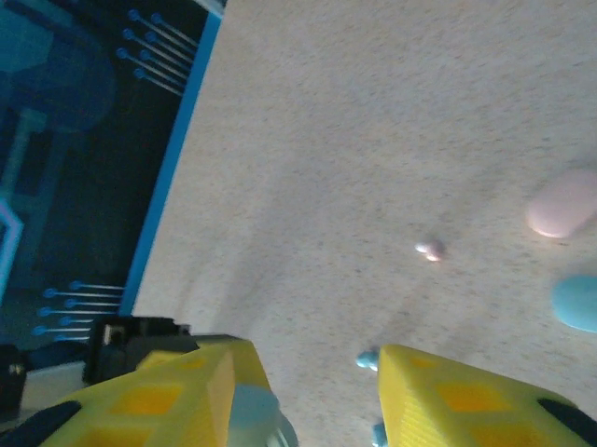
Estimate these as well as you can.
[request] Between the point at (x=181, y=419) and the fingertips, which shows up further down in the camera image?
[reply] the point at (x=181, y=419)
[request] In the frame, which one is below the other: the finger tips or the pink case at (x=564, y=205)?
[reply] the finger tips
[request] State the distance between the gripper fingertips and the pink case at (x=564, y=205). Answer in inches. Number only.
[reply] 11.3
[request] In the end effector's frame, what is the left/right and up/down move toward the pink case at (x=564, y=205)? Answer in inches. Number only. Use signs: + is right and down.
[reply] 8.1, 1.5
